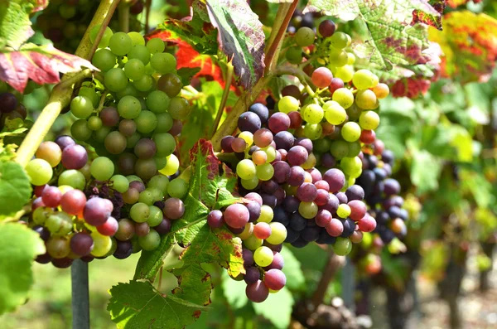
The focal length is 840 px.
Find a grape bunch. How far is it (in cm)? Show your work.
Pixel: (97, 205)
Opposite edges: (34, 191), (180, 217)
Size in pixels = √((180 - 34)² + (217 - 191)²) = 148 px
Real size ≈ 8.4 cm
Distance = focal length × real size / size in pixels = 840 × 8.4 / 148 = 47.7 cm
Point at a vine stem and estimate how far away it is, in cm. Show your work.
Pixel: (224, 96)
Opposite edges: (213, 133), (230, 62)
Size in pixels = √((230 - 213)² + (133 - 62)²) = 73 px
Real size ≈ 5.3 cm
Distance = focal length × real size / size in pixels = 840 × 5.3 / 73 = 61.0 cm
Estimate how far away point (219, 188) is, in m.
0.53
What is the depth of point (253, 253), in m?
0.53
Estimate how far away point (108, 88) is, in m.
0.51
